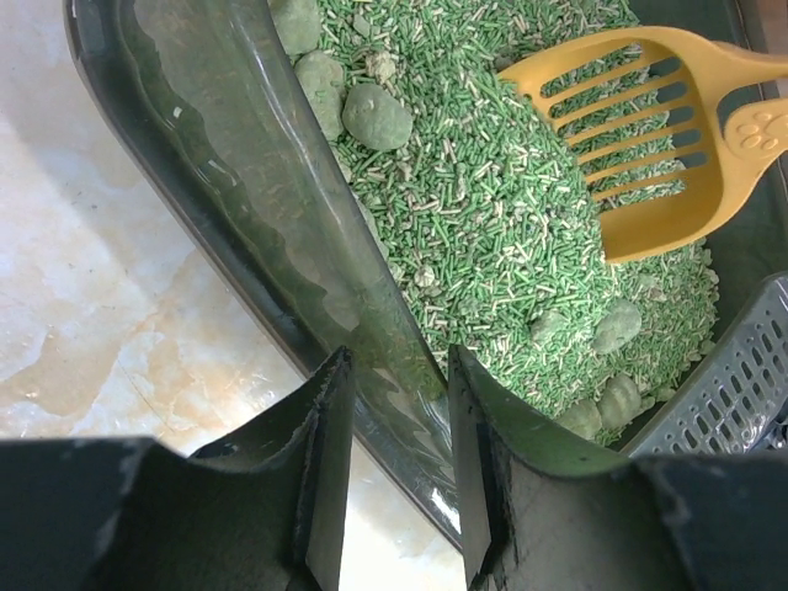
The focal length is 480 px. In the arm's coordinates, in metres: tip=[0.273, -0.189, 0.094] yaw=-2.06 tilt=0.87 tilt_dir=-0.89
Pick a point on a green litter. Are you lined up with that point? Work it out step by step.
Green litter: pixel (480, 203)
Spot straight below the gripper: (403, 358)
Offset right in the picture ≈ 0.049 m
Offset up in the picture ≈ 0.052 m
Picture right, in the arm's axes = (cos(yaw), sin(yaw)) = (cos(-2.06), sin(-2.06)) = (-0.470, -0.883)
Picture up, in the arm's axes = (-sin(yaw), cos(yaw)) = (0.883, -0.470)
Move = offset right * picture right + offset up * picture up = 0.049 * (-0.470, -0.883) + 0.052 * (0.883, -0.470) = (0.023, -0.068) m
Target = tip + move = (0.273, -0.189) + (0.023, -0.068) = (0.296, -0.257) m
Distance to move = sqrt(0.023^2 + (-0.068)^2) = 0.072 m
Lined up (within 0.02 m)? 0.072 >= 0.02, so no
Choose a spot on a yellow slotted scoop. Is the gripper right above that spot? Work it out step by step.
Yellow slotted scoop: pixel (647, 228)
Spot straight below the gripper: (403, 358)
Offset right in the picture ≈ 0.134 m
Offset up in the picture ≈ 0.044 m
Picture right, in the arm's axes = (cos(yaw), sin(yaw)) = (cos(-2.06), sin(-2.06)) = (-0.470, -0.883)
Picture up, in the arm's axes = (-sin(yaw), cos(yaw)) = (0.883, -0.470)
Move = offset right * picture right + offset up * picture up = 0.134 * (-0.470, -0.883) + 0.044 * (0.883, -0.470) = (-0.024, -0.139) m
Target = tip + move = (0.273, -0.189) + (-0.024, -0.139) = (0.249, -0.328) m
Distance to move = sqrt((-0.024)^2 + (-0.139)^2) = 0.141 m
Lined up (within 0.02 m)? 0.141 >= 0.02, so no
